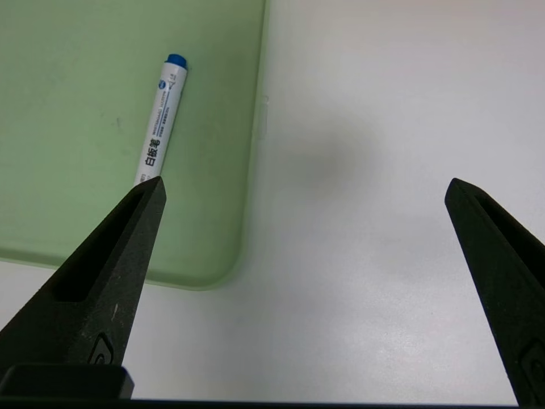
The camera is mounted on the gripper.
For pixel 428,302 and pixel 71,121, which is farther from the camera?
pixel 71,121

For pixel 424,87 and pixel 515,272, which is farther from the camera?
pixel 424,87

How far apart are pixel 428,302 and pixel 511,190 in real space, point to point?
~90 millimetres

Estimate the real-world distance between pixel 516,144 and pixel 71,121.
~316 millimetres

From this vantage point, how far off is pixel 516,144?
~237 millimetres

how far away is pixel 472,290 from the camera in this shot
~240 millimetres

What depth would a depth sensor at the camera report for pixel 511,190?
~237 millimetres

